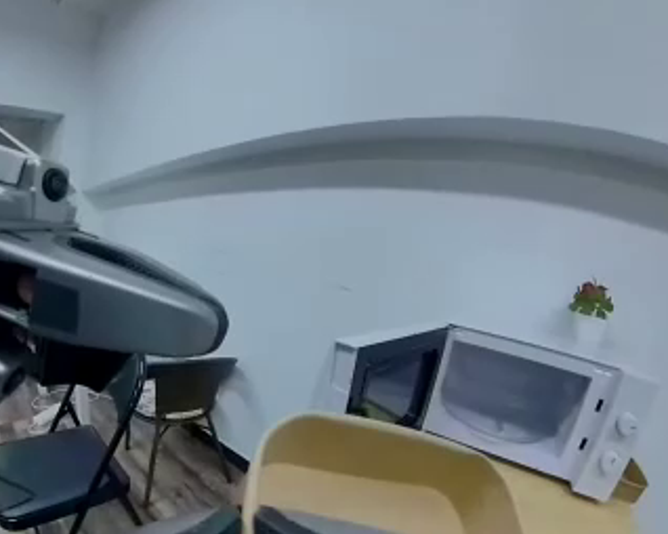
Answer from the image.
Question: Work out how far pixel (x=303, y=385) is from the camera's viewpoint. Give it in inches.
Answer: 47.7 in

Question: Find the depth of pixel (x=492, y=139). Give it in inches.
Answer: 37.1 in

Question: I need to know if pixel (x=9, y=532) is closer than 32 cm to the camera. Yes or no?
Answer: no

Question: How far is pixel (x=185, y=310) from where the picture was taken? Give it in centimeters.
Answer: 10.6 cm

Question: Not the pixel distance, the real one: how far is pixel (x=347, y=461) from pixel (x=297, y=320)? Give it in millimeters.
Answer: 1128 mm

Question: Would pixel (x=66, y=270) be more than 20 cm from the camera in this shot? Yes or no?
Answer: no

